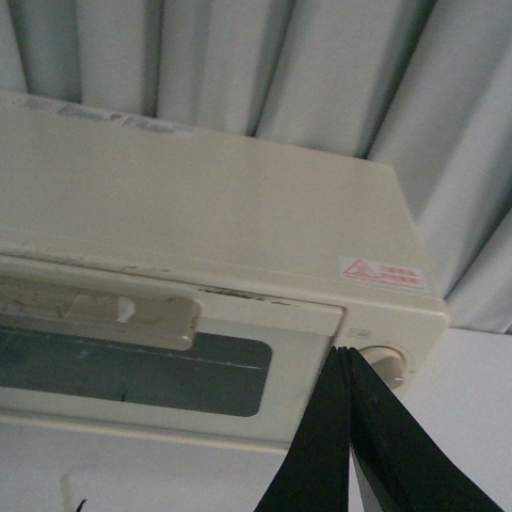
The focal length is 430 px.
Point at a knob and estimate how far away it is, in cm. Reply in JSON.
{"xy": [386, 364], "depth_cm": 26.0}
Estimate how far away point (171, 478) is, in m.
0.34
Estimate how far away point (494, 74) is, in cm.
33.7
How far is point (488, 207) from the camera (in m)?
0.44
